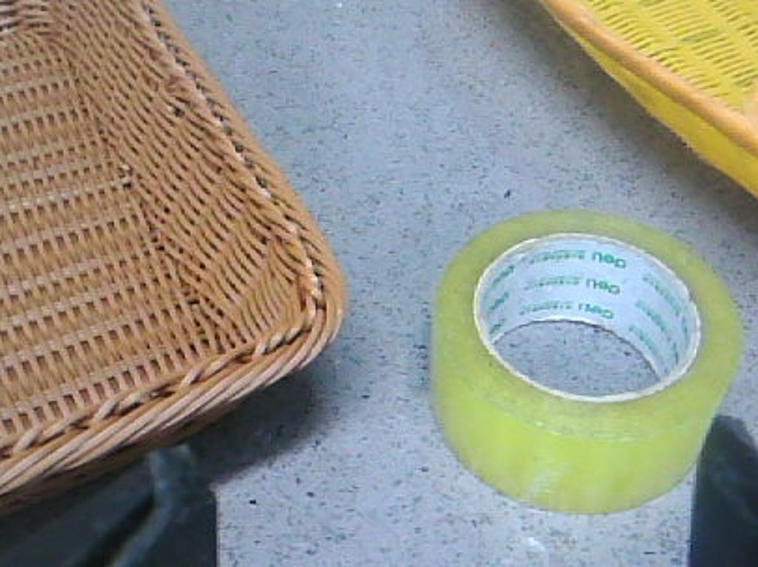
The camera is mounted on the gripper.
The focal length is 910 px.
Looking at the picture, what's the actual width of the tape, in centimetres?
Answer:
About 10.1 centimeters.
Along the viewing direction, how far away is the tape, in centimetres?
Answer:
About 30.0 centimeters.
